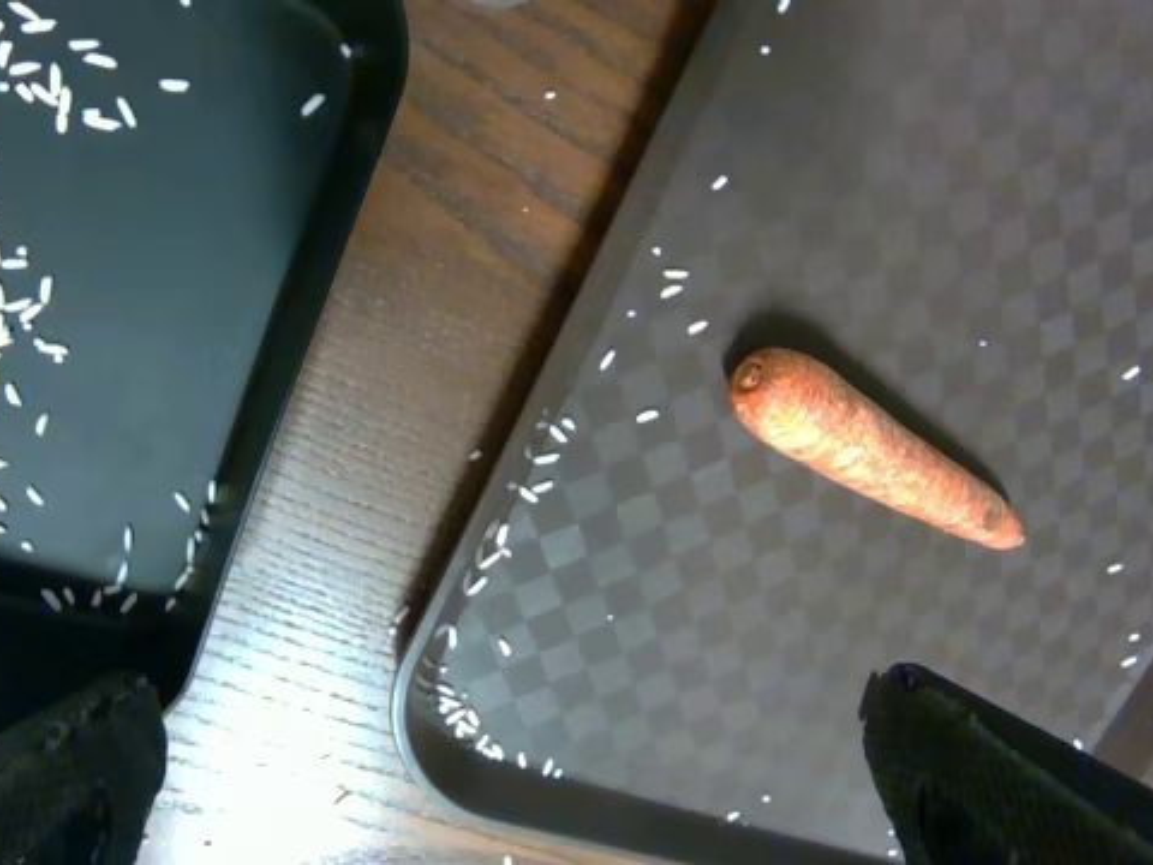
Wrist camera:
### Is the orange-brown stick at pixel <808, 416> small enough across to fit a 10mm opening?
Nope

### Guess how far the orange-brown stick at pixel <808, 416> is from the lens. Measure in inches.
Close to 8.3in.

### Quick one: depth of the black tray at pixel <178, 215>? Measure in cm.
That's 18.7cm.

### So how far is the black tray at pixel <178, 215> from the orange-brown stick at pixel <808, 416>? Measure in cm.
roughly 16.9cm

